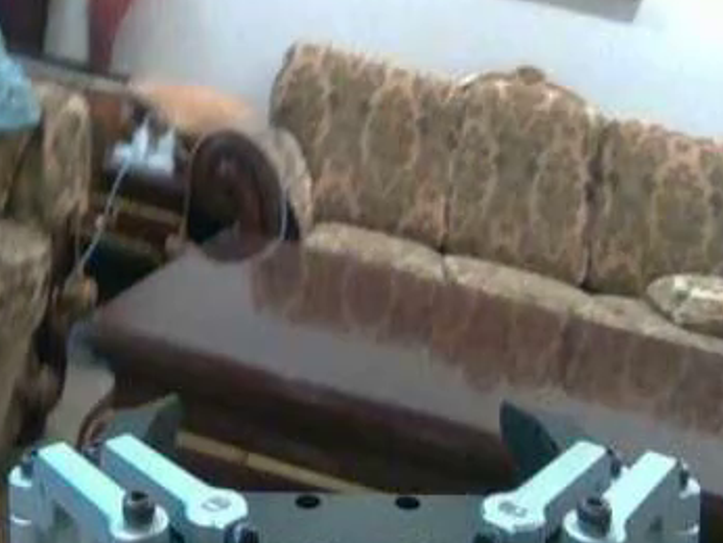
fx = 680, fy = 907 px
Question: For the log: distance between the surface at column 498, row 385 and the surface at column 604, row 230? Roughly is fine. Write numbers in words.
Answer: six feet

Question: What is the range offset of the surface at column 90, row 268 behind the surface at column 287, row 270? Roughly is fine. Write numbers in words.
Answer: three feet

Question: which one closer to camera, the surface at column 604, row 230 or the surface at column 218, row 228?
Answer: the surface at column 218, row 228

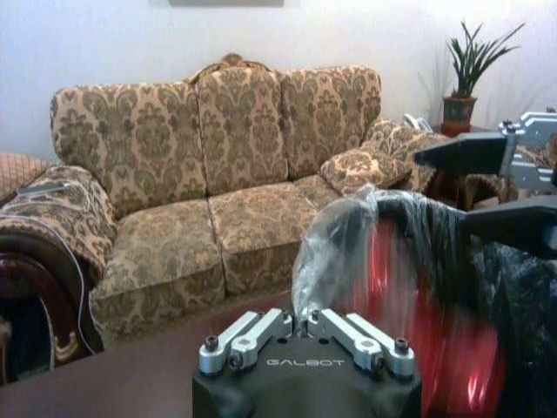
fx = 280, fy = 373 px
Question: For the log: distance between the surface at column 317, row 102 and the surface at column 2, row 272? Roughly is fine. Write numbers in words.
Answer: five feet

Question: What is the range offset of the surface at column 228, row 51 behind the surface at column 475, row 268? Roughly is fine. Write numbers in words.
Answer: five feet

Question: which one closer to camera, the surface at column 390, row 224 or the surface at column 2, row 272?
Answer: the surface at column 390, row 224

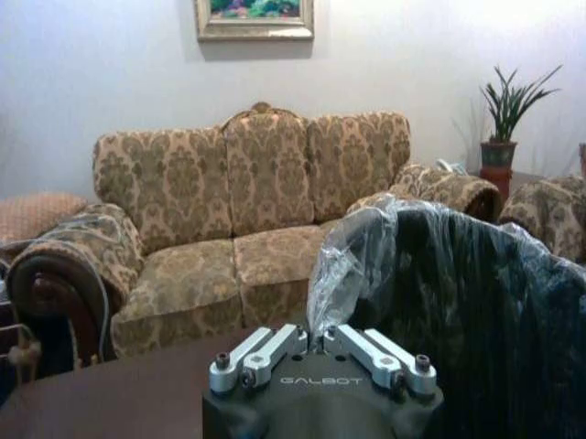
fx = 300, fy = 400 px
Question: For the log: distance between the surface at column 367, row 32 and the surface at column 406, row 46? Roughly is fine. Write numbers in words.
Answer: one foot

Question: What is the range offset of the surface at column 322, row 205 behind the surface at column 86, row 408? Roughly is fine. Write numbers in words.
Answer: four feet

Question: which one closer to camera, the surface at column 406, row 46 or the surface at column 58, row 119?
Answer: the surface at column 58, row 119

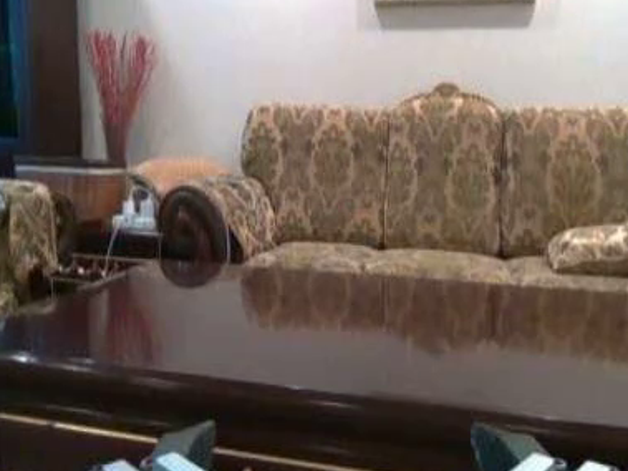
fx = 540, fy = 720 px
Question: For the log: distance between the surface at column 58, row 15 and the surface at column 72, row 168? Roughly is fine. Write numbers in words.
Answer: three feet

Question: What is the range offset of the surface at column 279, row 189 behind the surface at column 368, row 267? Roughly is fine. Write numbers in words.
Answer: two feet

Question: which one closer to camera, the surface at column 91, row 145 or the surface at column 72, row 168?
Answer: the surface at column 72, row 168

